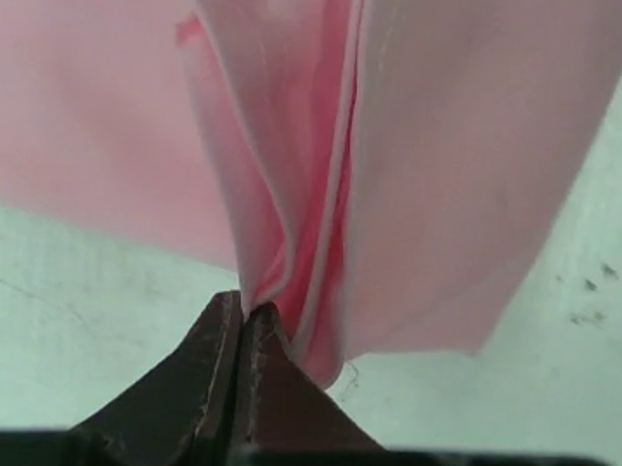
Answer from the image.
farther from camera: point x=375, y=376 than point x=475, y=85? Yes or no? Answer: Yes.
Distance of point x=408, y=442 from camera < 11 cm? Yes or no? Answer: No.
Checking: how far is point x=101, y=366 from my camera right now? Answer: 24.9 cm.
Between point x=324, y=193 and point x=527, y=255, how much farther out is the latter? Answer: 6.3 cm.
What is the Euclidean distance between point x=59, y=85 and point x=475, y=85? Answer: 13.3 cm.
I need the actual distance from point x=527, y=255 to point x=324, y=193, not the on-screen one. Answer: 9.3 cm.
I want to know how far point x=59, y=85 is from the camera. Answer: 22.2 cm.
So how far is point x=408, y=442 from point x=375, y=376? Answer: 2.8 cm.
